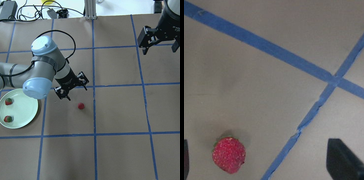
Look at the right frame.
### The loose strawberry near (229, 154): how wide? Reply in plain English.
The loose strawberry near (229, 154) is approximately 3.2 cm in width.

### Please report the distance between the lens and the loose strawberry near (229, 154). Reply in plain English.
Seen from the camera, the loose strawberry near (229, 154) lies at a depth of 20.9 cm.

